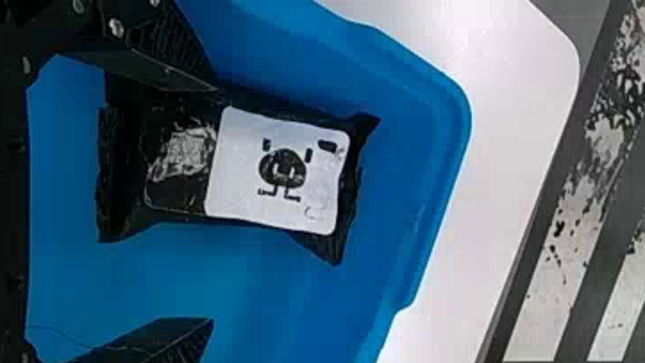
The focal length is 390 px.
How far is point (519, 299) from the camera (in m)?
1.655
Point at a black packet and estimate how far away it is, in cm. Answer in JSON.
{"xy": [159, 129], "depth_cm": 16.3}
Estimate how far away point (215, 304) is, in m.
0.233
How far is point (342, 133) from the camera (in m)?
0.202
